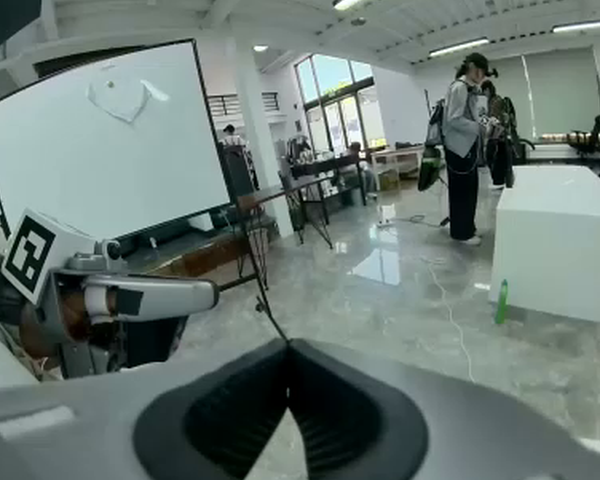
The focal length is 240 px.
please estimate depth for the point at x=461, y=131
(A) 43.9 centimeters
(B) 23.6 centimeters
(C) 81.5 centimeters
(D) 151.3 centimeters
D
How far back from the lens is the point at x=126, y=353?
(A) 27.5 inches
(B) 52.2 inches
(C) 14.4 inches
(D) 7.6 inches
D
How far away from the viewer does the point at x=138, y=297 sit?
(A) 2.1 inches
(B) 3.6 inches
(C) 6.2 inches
C
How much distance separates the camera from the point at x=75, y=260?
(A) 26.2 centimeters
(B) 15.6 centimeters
B
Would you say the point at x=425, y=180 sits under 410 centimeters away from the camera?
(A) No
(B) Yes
B
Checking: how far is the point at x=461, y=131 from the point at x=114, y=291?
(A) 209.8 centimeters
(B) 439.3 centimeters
A
